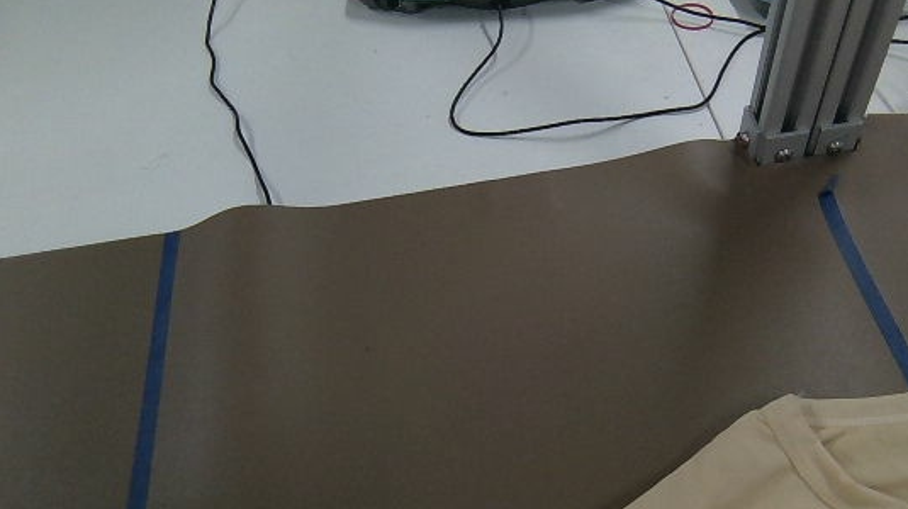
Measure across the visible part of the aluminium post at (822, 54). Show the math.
Real size ≈ 6.9 cm
Opposite edges: (762, 39), (881, 69)
Size in pixels = √((881 - 762)² + (69 - 39)²) = 123 px
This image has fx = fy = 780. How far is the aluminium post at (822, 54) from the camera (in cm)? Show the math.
Depth = focal length × real size / size in pixels = 780 × 6.9 / 123 = 43.8 cm
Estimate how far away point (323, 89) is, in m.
0.736
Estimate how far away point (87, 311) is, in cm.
46.7
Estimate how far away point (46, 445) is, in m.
0.416
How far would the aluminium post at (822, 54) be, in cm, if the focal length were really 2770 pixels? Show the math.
Depth = focal length × real size / size in pixels = 2770 × 6.9 / 123 = 155.4 cm
